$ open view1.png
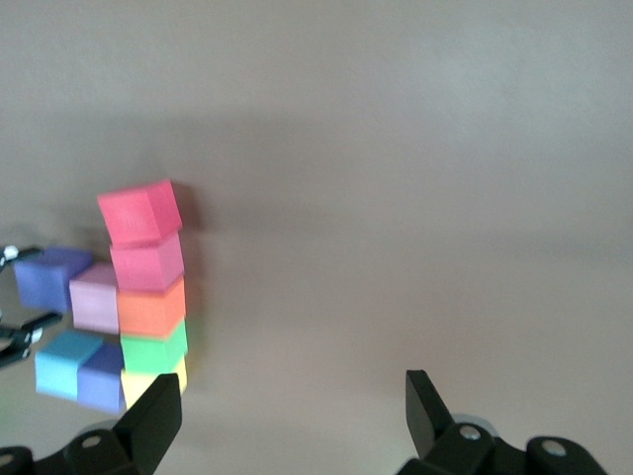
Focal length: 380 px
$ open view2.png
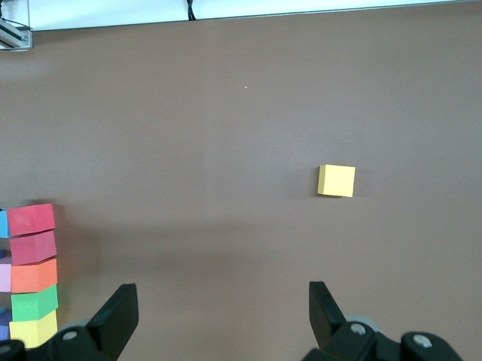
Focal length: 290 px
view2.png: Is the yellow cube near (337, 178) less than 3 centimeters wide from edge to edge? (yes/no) No
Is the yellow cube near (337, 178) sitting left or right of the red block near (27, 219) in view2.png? Right
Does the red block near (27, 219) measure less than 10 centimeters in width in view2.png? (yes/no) Yes
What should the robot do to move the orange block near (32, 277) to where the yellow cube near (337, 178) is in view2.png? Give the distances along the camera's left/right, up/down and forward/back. Right: 65.6 centimeters, up: 21.8 centimeters and back: 3.4 centimeters
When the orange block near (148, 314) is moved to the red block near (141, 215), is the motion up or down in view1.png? Up
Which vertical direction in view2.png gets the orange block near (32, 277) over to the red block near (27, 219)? Up
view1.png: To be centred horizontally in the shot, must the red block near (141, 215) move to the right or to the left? Right
